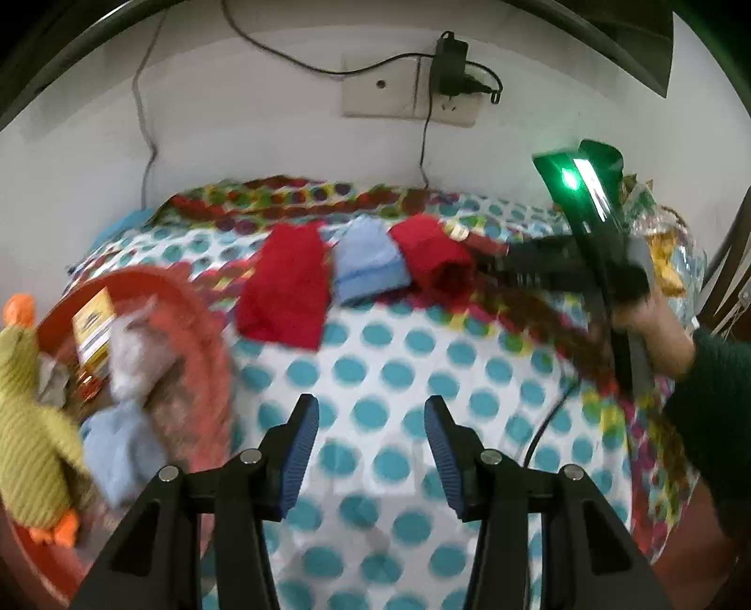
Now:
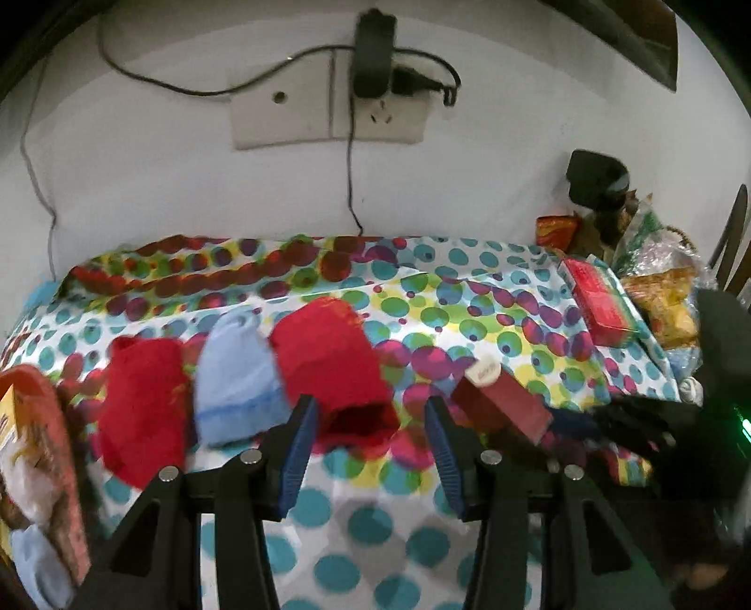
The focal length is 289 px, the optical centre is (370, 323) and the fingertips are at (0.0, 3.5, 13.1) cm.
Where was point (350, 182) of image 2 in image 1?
[423, 150]
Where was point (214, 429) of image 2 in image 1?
[352, 287]
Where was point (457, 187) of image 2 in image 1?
[496, 160]
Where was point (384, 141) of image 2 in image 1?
[449, 123]
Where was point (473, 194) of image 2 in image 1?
[507, 166]
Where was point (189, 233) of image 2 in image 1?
[292, 174]
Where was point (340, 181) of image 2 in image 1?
[416, 148]
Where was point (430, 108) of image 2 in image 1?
[481, 103]
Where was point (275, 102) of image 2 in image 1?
[378, 86]
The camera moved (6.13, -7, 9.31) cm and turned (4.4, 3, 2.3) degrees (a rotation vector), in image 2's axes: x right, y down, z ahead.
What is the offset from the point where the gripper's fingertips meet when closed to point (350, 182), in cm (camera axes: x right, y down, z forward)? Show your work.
Match in image 1: (423, 150)
Lens distortion: too large to triangulate
Depth ≈ 25.0 cm
Right of the camera ≈ -1.9 cm
Down from the camera ≈ -13.3 cm
From the fingertips = (right, down, depth) - fingertips = (-1.9, -13.3, 25.0) - (0.0, 3.5, 13.1) = (-1.9, -16.8, 11.9) cm
Between the fingers? no
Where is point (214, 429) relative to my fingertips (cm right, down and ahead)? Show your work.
Match in image 1: (352, 287)
Lens distortion: too large to triangulate
Depth ≈ 13.8 cm
Right of the camera ≈ -8.8 cm
Down from the camera ≈ 6.0 cm
From the fingertips = (right, down, depth) - fingertips = (-8.8, 6.0, 13.8) - (0.0, 3.5, 13.1) = (-8.8, 2.5, 0.7) cm
Between the fingers? no
